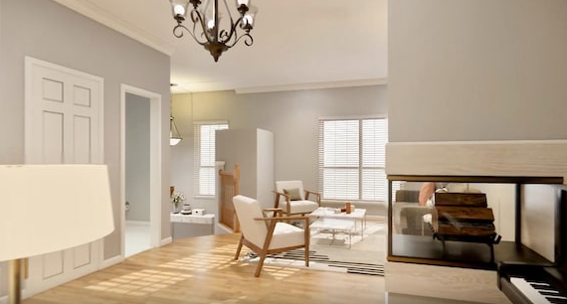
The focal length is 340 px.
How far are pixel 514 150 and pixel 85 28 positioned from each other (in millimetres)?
4141

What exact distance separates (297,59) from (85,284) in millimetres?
4222

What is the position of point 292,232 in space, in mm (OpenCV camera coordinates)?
(113, 953, 3977)

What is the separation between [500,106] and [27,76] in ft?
12.4

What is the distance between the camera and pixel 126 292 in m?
3.20

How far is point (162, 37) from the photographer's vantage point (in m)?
4.63

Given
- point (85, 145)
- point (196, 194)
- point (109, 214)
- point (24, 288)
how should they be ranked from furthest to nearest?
point (196, 194) → point (85, 145) → point (24, 288) → point (109, 214)

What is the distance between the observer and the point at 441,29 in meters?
2.16

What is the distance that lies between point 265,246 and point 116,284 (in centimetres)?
153

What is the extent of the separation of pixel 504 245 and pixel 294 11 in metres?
3.02

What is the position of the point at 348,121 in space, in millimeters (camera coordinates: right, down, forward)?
(1401, -650, 7287)

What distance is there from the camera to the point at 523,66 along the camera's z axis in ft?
6.65

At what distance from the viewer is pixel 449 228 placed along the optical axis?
2174 mm

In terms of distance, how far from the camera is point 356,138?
23.7 feet

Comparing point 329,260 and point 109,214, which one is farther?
point 329,260

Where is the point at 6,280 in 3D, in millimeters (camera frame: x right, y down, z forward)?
(-2370, 1103, 2925)

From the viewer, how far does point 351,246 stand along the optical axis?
4.83 metres

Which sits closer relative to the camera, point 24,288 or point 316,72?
point 24,288

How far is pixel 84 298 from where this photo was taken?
121 inches

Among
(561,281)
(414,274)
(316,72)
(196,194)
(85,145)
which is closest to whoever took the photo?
(561,281)

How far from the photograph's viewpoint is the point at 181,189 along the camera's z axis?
8.25 m

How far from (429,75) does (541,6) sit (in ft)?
2.36

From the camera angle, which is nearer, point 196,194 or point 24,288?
point 24,288
